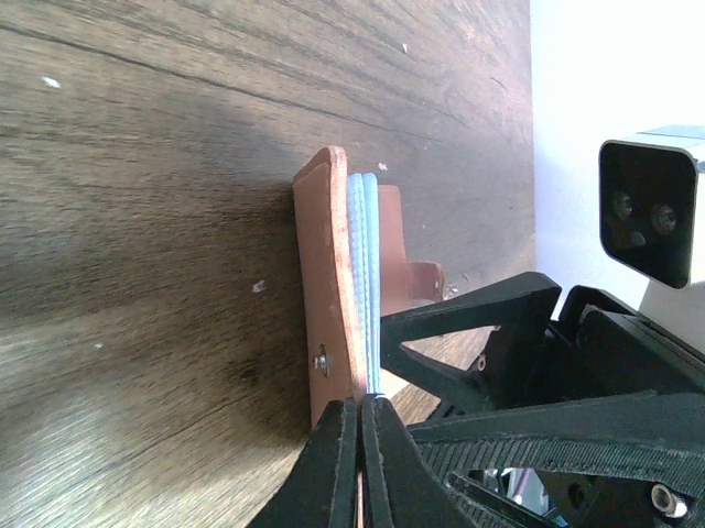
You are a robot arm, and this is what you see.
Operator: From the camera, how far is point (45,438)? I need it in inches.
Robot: 3.6 in
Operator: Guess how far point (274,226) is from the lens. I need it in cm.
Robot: 15.3 cm
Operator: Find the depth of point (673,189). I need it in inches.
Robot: 4.6 in
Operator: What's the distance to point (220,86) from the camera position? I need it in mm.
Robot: 131 mm
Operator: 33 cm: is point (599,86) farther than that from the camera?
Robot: yes
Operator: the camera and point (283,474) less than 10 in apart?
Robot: yes
